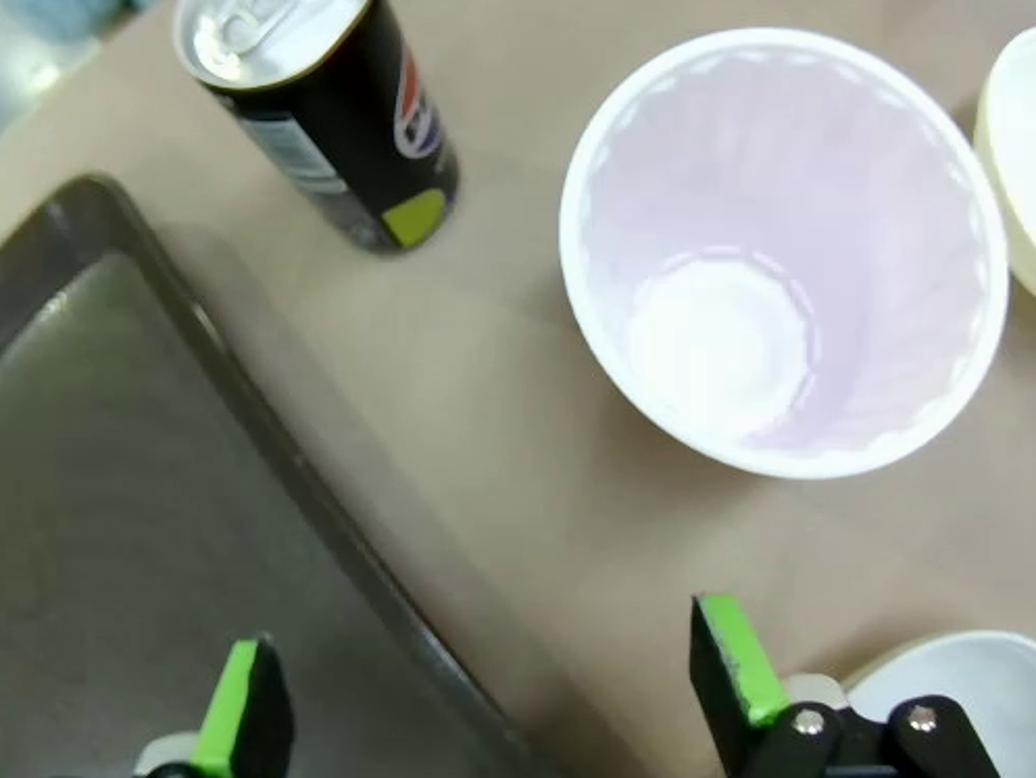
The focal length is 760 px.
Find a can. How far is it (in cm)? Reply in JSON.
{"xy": [286, 28], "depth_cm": 15.8}
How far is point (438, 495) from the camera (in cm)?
24.1
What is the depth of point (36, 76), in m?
1.214
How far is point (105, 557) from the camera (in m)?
0.253
